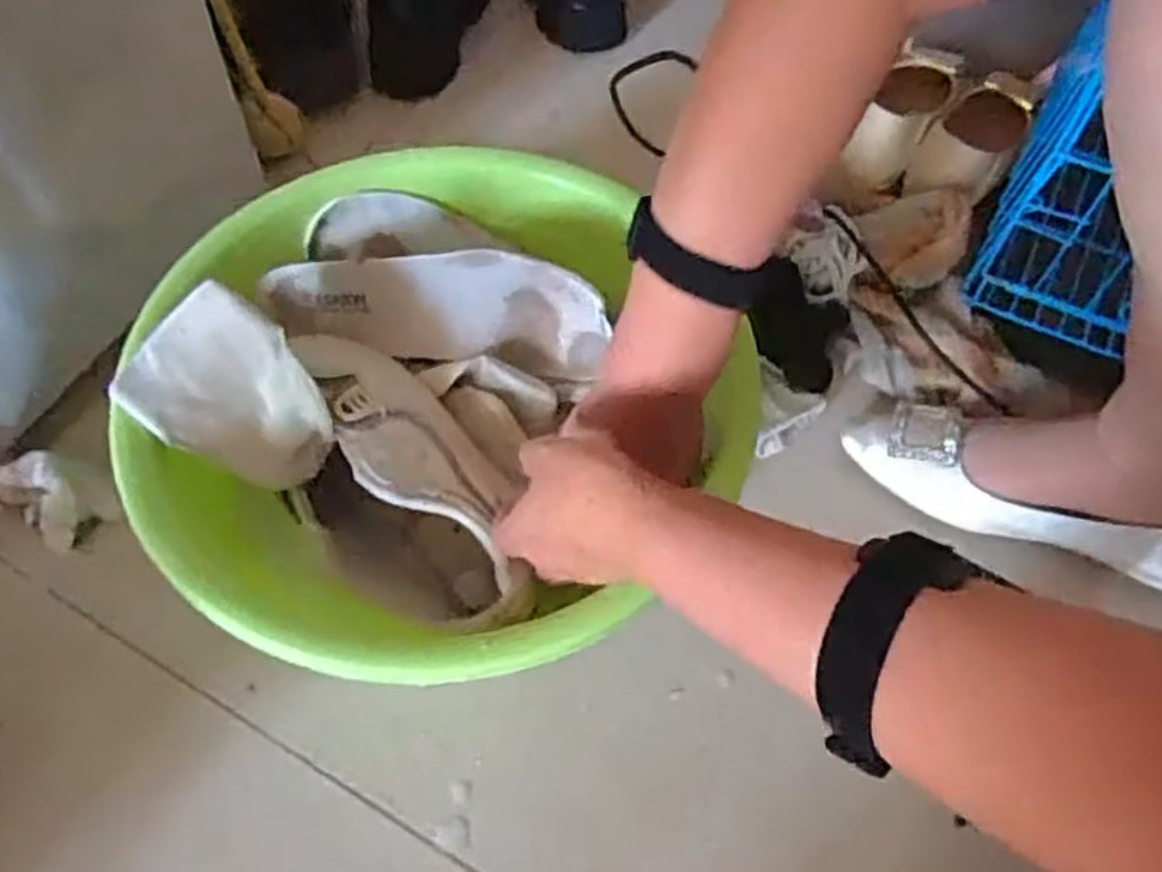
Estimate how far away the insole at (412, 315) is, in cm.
56.3
